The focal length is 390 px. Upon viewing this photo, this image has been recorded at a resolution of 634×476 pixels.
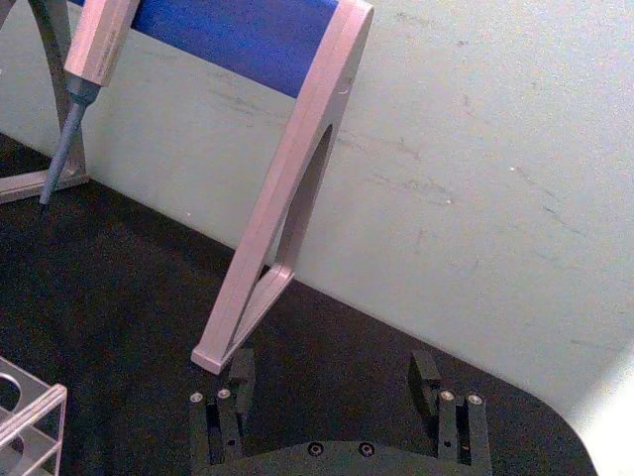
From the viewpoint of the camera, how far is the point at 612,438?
0.422 metres

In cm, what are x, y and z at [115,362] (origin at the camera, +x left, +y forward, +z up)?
(14.3, 27.8, -8.9)

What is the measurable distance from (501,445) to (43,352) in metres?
0.371

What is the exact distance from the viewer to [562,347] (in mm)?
401

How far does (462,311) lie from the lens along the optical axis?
41.7 cm

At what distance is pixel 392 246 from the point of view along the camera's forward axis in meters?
0.413

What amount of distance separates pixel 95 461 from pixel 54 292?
0.492 ft

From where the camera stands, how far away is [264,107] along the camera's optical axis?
15.95 inches

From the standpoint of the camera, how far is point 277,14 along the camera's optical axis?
259 millimetres

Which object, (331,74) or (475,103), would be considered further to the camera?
(475,103)

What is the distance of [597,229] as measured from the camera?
355mm

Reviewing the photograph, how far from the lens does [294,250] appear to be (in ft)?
1.335

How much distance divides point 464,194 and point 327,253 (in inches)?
6.09

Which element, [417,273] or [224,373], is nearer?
[224,373]

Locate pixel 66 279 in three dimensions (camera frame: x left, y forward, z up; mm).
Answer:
(211, 329, -35)

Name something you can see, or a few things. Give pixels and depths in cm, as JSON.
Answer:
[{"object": "rack", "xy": [30, 417], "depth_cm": 15.2}]

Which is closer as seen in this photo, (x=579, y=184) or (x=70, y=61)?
(x=70, y=61)

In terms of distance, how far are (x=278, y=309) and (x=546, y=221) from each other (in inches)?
10.61
